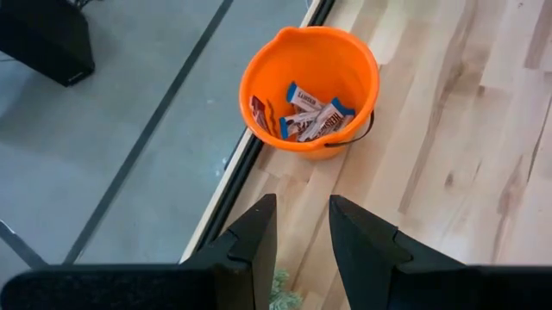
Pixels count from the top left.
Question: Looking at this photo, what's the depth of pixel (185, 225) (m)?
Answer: About 1.4 m.

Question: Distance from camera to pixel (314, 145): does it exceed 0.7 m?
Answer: Nope.

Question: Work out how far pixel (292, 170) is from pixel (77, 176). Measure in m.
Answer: About 1.8 m.

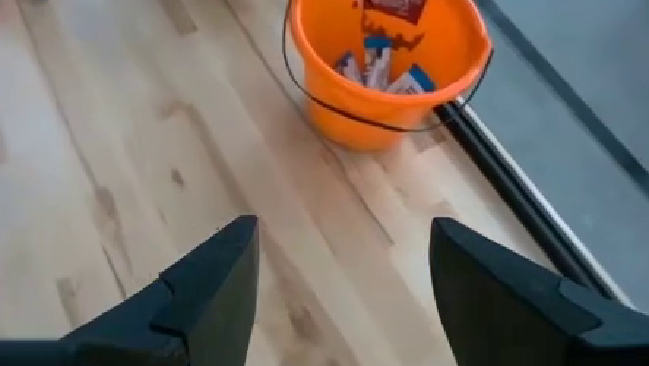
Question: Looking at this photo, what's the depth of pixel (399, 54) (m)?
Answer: About 0.5 m.

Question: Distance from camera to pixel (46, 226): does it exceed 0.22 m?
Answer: Yep.

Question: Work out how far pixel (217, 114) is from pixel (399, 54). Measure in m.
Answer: About 0.2 m.

